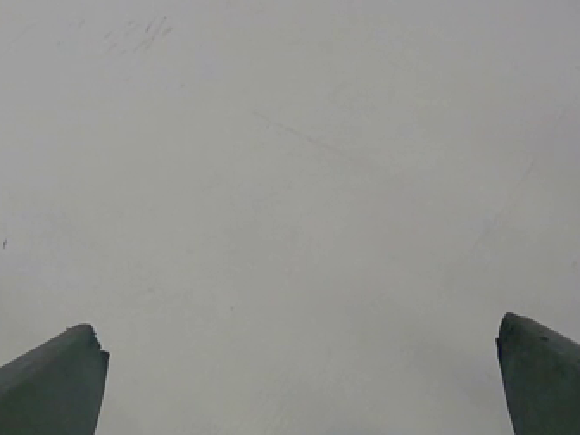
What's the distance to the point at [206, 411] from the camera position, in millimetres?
Around 382 mm.
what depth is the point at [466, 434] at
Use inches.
Around 13.1 in.
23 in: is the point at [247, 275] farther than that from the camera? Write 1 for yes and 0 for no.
0
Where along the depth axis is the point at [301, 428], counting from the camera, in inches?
Around 14.2 in.
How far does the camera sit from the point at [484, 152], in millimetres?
Around 404 mm.
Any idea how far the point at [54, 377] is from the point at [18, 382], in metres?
Around 0.012 m.
